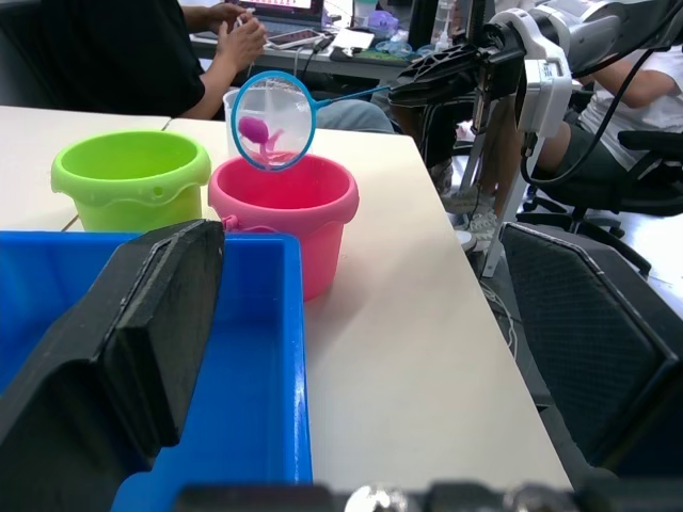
### What's the camera's distance to the spot at (443, 242)? (Unit: millimetres)
Around 398 mm.

### So how far is the spot at (640, 115) from the spot at (173, 138)? (Unit: millimetres)
Around 1373 mm, point to point.

### What's the depth of the spot at (298, 390) in this frame? (Unit: millimetres)
Approximately 173 mm.

### Is the spot at (344, 200) more remote from the camera than the spot at (640, 176)?
no

### Which lies at the greater depth: the spot at (640, 115) or the spot at (234, 173)?
The spot at (640, 115) is the farther one.

